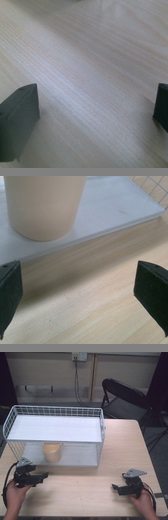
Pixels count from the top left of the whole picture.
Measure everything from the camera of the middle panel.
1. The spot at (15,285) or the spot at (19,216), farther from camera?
The spot at (19,216) is the more distant one.
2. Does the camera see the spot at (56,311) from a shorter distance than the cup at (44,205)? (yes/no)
No.
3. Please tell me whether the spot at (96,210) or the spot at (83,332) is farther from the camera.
The spot at (96,210).
